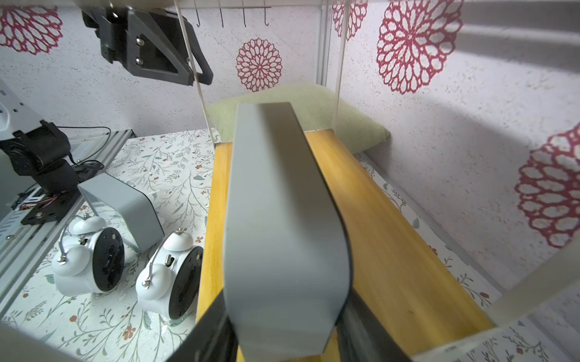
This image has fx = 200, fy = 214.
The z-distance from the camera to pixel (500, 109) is 304 mm.
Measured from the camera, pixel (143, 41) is 222 mm away.
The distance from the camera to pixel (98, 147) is 650 mm.
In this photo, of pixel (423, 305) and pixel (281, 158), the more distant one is pixel (423, 305).
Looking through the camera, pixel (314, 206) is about 80 mm away.
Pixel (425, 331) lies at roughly 134 mm from the camera.
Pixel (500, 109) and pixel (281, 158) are 391 mm apart.
